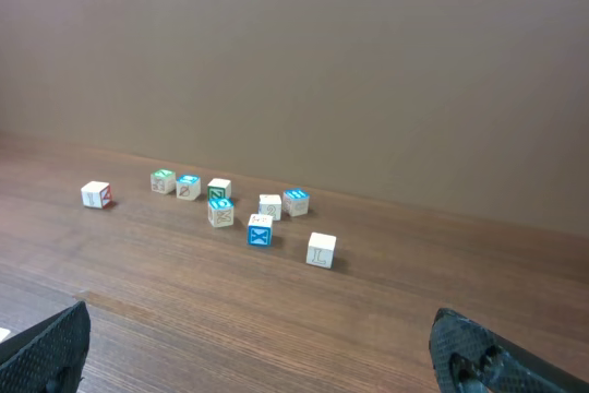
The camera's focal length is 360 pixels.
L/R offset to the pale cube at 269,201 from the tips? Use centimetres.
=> 1.1 centimetres right
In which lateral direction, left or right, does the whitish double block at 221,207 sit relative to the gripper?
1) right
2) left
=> 2
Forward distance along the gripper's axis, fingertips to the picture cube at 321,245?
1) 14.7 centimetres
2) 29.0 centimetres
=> 2
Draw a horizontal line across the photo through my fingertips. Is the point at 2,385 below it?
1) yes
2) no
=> 1
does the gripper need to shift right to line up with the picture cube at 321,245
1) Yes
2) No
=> 1
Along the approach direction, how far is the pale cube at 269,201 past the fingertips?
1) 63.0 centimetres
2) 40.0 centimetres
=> 2
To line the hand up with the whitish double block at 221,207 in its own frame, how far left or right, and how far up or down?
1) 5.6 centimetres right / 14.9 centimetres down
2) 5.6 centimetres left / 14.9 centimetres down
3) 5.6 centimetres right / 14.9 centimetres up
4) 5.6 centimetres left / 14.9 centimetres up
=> 2
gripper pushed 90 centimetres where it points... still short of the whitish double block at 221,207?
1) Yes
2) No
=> 2
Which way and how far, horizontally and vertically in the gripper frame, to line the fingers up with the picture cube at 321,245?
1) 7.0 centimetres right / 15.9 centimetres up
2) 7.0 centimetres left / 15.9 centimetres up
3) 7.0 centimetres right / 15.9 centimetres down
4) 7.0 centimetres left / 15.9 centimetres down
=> 3
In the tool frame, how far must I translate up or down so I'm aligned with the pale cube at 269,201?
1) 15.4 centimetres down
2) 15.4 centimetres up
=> 1
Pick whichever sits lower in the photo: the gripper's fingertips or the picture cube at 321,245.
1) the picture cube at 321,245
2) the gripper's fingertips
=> 2
